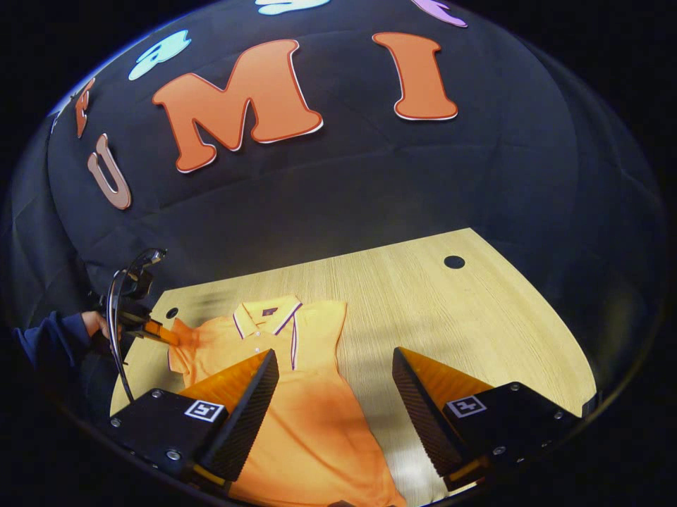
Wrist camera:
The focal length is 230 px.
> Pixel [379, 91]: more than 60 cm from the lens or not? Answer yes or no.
no
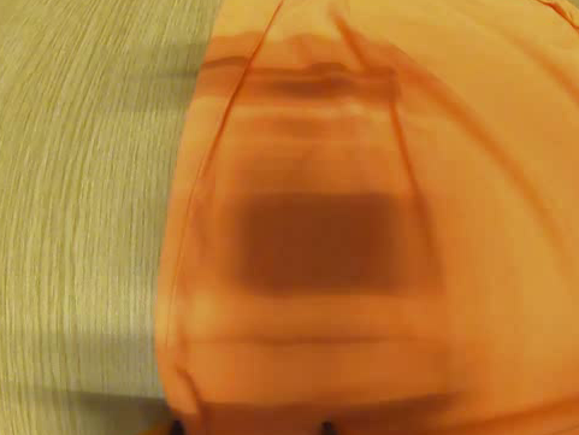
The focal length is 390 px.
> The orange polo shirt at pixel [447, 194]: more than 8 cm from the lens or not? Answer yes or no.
yes
